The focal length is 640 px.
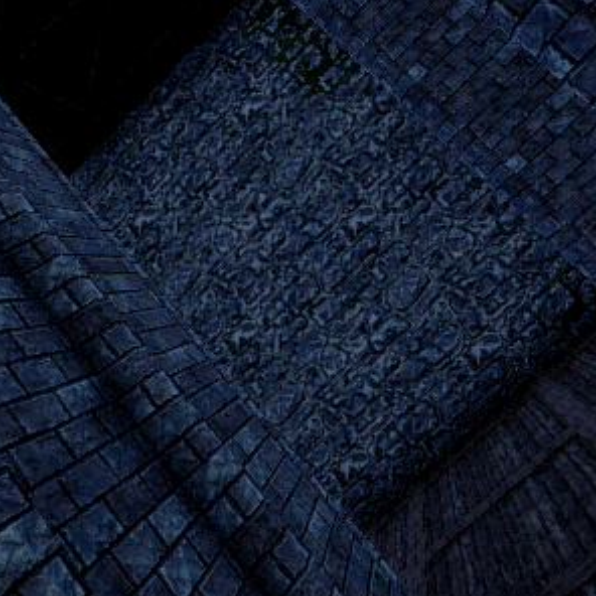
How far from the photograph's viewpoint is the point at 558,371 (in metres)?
12.0

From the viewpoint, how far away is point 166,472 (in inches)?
141

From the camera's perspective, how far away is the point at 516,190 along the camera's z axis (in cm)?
722

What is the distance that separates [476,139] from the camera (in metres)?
7.22

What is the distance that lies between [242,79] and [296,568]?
12013 mm

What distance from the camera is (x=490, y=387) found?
13.3 m

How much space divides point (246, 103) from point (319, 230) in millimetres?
3277

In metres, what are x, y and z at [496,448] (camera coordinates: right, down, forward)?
(3.16, 2.31, 11.32)

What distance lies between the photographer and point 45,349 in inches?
134

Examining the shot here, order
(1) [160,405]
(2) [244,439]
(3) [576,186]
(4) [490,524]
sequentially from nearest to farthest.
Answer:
(1) [160,405] < (2) [244,439] < (3) [576,186] < (4) [490,524]

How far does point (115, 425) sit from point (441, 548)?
23.6ft

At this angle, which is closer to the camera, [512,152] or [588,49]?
[588,49]

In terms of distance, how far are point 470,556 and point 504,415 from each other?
13.3ft

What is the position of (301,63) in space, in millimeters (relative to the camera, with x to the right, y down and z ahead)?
(61, -5205, 13601)

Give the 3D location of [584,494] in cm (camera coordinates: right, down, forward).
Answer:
(306, 203, 772)

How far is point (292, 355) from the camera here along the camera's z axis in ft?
45.8

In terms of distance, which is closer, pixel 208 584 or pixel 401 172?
pixel 208 584

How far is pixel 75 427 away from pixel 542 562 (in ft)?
18.8

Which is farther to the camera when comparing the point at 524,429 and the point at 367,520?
the point at 367,520

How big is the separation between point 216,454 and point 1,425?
1349 mm

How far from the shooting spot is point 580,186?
704 cm

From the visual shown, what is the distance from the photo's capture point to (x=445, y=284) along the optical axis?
43.8ft

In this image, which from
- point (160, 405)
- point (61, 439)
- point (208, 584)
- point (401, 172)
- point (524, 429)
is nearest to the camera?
point (61, 439)
